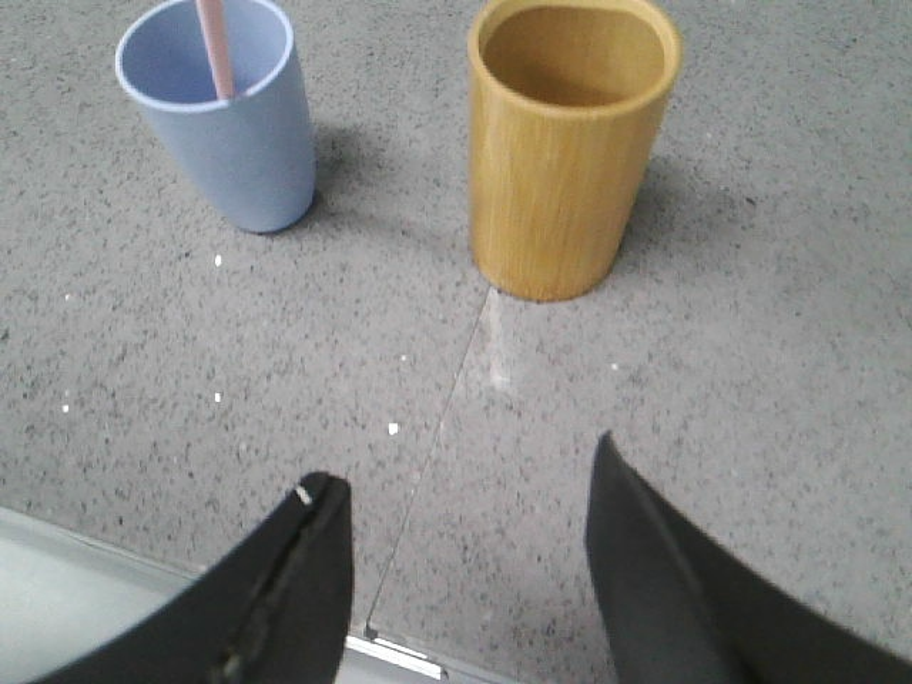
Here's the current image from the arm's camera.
If the gripper had to move its fingertip point to the wooden cylinder, what x, y, z displacement in cm along the camera axes (x right, y up, z backward) would that be?

(5.3, 14.6, -20.9)

To reach the blue cup, what x, y, z offset in cm should be added to the fingertip position? Axes are the camera's: x right, y up, z backward.

(-9.7, 11.4, -20.4)

